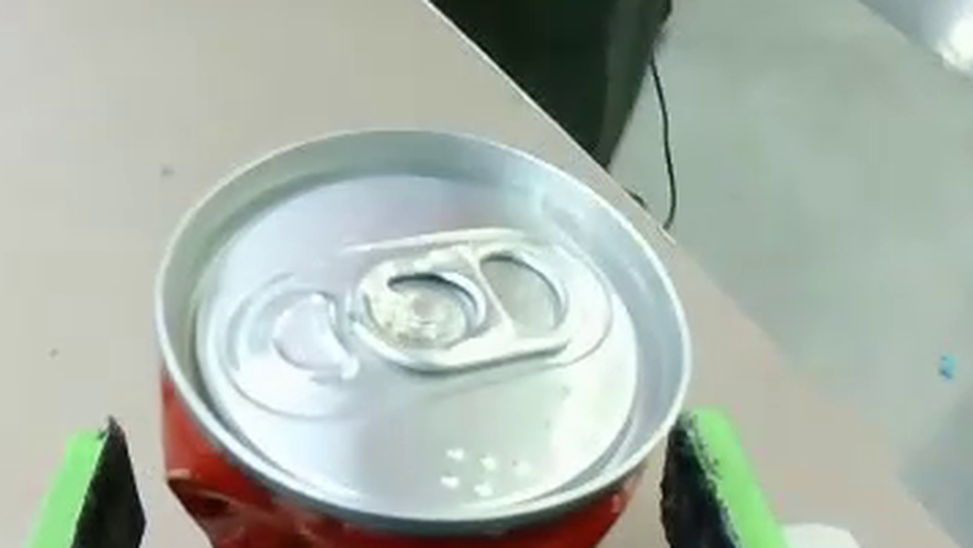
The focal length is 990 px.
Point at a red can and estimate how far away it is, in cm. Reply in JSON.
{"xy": [429, 355], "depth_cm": 9.2}
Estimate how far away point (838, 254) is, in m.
1.250
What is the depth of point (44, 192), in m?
0.285
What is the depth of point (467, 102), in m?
0.282
